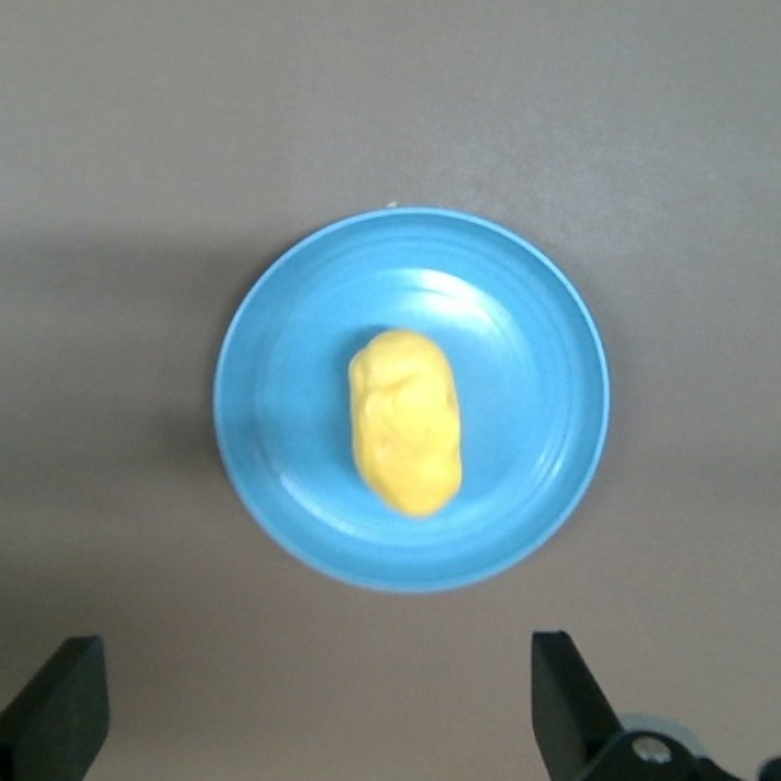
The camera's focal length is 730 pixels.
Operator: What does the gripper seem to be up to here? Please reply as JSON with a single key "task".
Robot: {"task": "probably picking up or placing the item in the middle of the view"}
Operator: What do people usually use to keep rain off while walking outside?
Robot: An umbrella or raincoat
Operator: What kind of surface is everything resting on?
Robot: It's a plain, smooth greyish-brown surface.
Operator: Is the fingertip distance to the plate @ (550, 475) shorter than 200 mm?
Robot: nope
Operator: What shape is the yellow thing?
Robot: It's a lumpy, rounded oblong.
